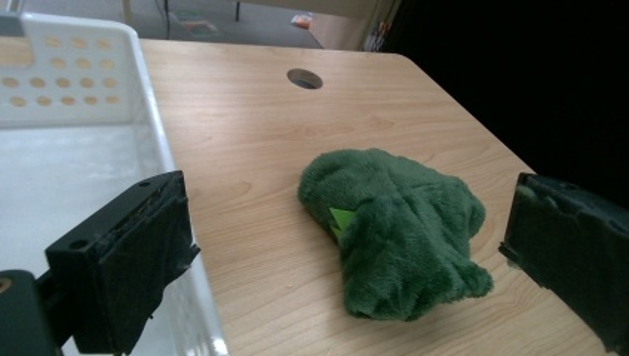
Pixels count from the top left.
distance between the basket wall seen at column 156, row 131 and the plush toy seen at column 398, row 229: 0.16 m
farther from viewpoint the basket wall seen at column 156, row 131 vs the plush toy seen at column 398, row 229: the plush toy
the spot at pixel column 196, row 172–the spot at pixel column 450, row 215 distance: 0.20 m
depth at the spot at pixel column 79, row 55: 0.23 m
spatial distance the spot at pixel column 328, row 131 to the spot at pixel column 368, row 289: 0.21 m
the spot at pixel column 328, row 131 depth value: 0.36 m
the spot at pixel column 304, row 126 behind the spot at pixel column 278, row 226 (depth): 0.10 m
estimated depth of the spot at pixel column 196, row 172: 0.27 m
